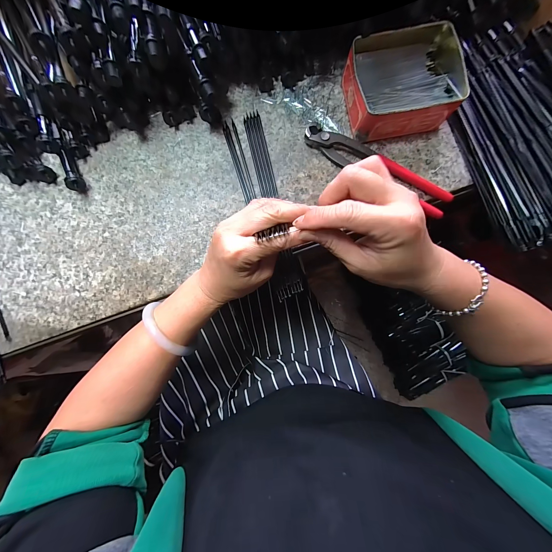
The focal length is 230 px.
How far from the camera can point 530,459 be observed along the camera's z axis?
0.188 meters

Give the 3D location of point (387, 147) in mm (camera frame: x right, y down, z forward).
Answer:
(146, -167, 304)

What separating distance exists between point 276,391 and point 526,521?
262 mm

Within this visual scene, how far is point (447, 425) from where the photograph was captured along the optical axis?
0.792ft

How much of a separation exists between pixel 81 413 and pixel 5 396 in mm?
1032

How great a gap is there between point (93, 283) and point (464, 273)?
1.314 feet

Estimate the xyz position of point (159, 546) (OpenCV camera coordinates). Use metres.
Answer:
(-0.082, 0.191, 0.165)

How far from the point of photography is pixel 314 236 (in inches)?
7.16

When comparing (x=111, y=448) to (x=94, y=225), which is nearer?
(x=111, y=448)

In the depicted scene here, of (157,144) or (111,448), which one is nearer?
(111,448)

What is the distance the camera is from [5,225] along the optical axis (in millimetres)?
297

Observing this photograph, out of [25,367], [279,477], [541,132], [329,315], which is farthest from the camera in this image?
[329,315]

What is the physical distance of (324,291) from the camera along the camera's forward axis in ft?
3.363

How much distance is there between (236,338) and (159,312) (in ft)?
0.837

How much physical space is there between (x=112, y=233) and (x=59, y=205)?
0.078 metres

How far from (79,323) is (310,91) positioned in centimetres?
42.0

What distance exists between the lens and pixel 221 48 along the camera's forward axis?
267 millimetres

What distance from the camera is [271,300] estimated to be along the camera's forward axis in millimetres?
434

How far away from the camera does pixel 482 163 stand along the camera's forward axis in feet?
0.951

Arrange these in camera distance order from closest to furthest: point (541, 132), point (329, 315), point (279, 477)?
point (279, 477)
point (541, 132)
point (329, 315)

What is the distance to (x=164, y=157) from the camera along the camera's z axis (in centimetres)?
30.4

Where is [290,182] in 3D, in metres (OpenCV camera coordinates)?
(0.019, -0.121, 0.300)

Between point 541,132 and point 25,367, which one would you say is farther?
point 25,367
